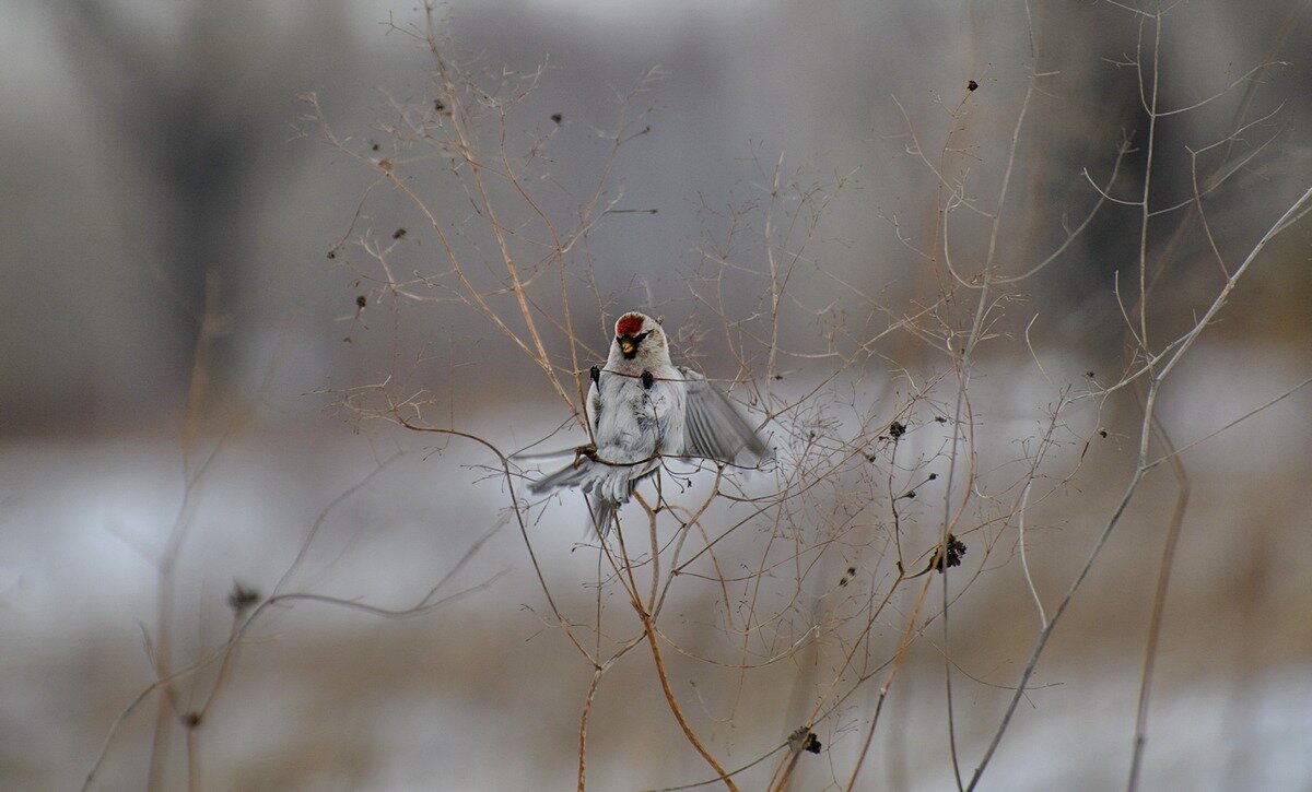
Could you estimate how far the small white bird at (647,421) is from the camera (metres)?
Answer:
Close to 0.503 m.
